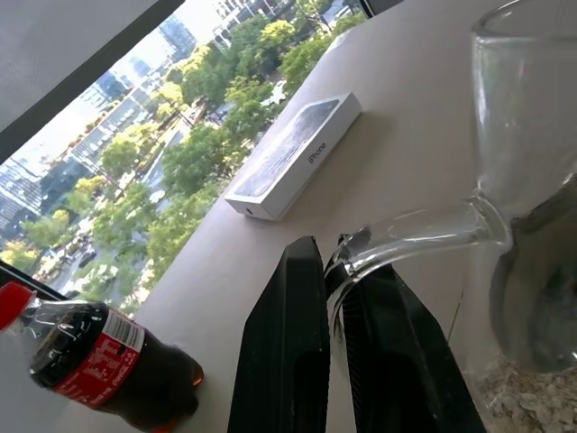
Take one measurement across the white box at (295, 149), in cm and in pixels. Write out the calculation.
Actual size ≈ 16.4 cm
Edges: (247, 215), (335, 96)
Size in the image = √((335 - 247)² + (215 - 96)²) = 148 px
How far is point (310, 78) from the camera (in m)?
0.594
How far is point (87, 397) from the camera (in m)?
0.218
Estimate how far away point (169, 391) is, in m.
0.254
